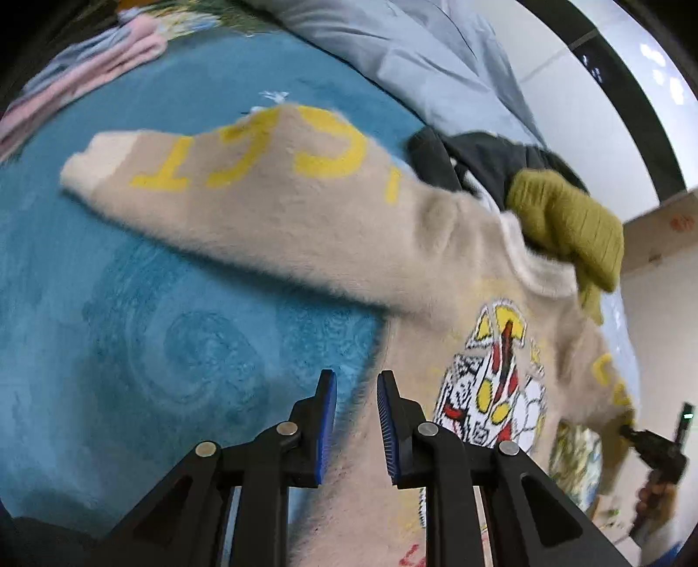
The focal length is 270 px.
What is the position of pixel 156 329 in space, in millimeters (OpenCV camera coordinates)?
(-122, 18, 134)

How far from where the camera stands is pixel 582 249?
0.898ft

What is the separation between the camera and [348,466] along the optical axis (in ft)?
0.520

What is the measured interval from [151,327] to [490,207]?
1.186 feet

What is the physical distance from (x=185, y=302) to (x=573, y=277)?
1.340ft

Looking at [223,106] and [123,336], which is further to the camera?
[223,106]

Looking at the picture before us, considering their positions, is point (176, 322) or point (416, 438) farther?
point (176, 322)

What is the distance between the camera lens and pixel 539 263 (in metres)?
0.263

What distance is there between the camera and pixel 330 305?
0.632ft

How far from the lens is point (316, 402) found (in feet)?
0.308

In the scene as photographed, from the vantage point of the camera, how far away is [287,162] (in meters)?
0.148

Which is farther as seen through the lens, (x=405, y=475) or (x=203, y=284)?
(x=203, y=284)

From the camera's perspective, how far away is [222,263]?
0.163 metres

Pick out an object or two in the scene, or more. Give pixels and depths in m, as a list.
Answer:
- dark garment [480, 162]: 0.313 m
- teal blanket [131, 327]: 0.126 m
- olive knit garment [567, 227]: 0.275 m

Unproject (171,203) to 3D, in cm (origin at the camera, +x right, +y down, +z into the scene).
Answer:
(-12.7, -6.7, 14.7)

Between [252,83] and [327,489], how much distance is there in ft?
1.329

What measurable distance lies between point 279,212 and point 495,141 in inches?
15.75

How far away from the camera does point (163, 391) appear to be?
12.6cm
